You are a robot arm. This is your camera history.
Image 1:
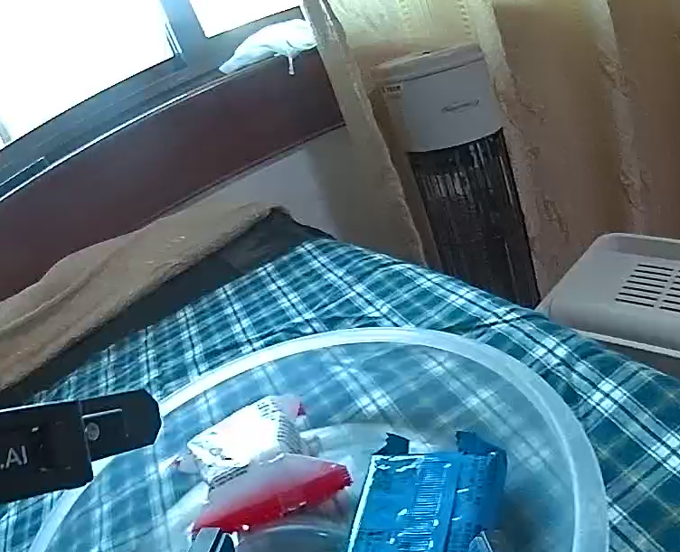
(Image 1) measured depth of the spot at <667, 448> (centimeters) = 17
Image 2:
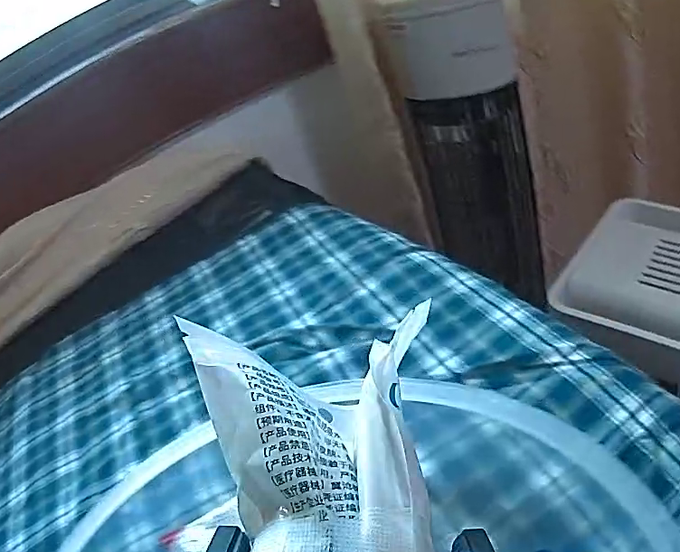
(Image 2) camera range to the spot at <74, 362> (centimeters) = 35
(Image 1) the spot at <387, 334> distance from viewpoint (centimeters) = 25
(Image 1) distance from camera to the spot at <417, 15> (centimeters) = 62
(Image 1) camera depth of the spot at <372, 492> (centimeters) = 18
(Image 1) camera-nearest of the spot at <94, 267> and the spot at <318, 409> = spot at <318, 409>
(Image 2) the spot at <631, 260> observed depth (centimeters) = 46
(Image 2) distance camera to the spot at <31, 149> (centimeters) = 47
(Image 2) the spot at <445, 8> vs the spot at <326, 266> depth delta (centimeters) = 10
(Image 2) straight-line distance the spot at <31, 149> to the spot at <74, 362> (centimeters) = 24
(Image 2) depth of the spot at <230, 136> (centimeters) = 57
